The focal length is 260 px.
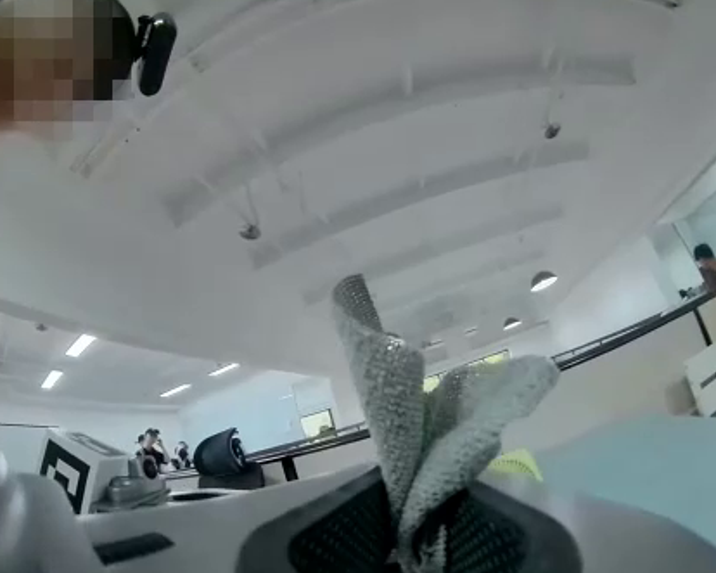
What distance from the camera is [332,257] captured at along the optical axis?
433.4 cm

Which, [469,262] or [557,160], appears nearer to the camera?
[557,160]

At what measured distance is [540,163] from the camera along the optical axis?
10.281 ft

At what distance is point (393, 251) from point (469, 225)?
4.687ft

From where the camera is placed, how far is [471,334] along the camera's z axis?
20.866 ft

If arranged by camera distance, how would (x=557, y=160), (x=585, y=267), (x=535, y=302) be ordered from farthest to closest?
(x=535, y=302) → (x=585, y=267) → (x=557, y=160)

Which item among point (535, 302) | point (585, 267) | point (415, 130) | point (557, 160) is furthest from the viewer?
point (535, 302)

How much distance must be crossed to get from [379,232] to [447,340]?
3.777 metres

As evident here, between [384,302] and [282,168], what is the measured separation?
365.3 centimetres

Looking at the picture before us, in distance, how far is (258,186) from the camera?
2.795 metres

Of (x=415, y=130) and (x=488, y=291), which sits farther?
(x=488, y=291)

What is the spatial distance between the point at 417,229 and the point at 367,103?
7.299 ft

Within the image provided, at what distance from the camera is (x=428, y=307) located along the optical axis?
20.279 feet

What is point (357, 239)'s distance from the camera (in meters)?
4.116

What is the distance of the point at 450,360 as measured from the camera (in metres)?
6.154

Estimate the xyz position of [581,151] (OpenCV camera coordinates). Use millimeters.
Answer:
(3351, -2324, 3004)

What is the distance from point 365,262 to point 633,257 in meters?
4.636

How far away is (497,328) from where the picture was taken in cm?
625.9

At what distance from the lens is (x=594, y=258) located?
12.247 feet

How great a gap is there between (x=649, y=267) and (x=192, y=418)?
10.119 metres

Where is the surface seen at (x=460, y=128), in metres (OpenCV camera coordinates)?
(1.113, -1.899, 2.731)

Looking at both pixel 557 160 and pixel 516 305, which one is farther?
pixel 516 305

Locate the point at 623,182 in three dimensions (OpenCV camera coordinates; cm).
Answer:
(377.0, -176.1, 255.8)
